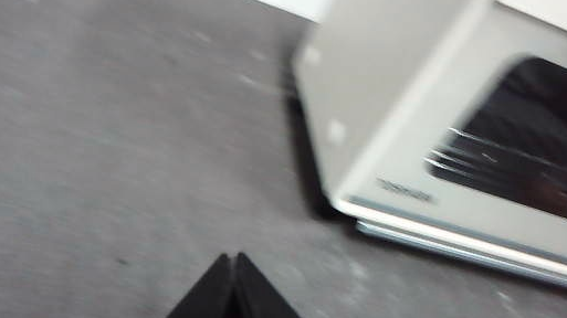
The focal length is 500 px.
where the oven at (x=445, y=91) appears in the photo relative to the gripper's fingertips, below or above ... Above.
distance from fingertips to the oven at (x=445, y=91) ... 8.0 in.
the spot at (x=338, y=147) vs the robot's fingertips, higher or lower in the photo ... Higher.
